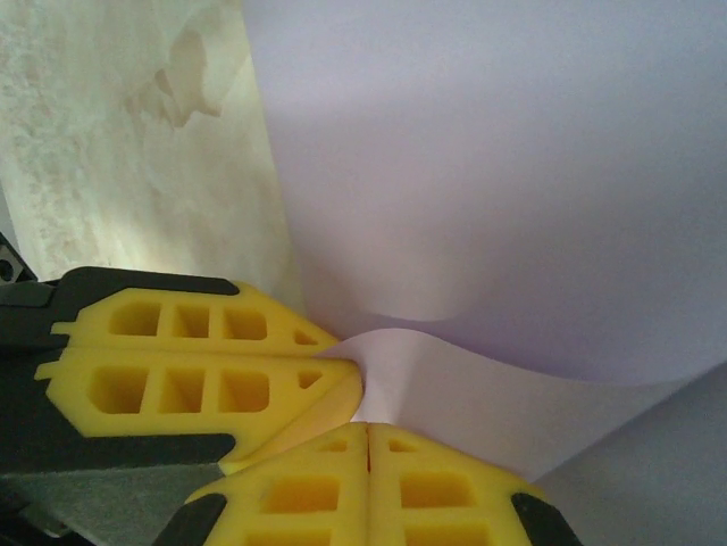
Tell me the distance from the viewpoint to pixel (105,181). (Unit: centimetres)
23.0 centimetres.
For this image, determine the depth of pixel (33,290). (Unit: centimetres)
9.8 centimetres.
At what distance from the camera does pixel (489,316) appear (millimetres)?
83 millimetres.
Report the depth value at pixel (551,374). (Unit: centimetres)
7.7 centimetres.
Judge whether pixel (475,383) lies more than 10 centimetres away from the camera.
No.
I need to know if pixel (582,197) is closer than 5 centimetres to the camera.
No.
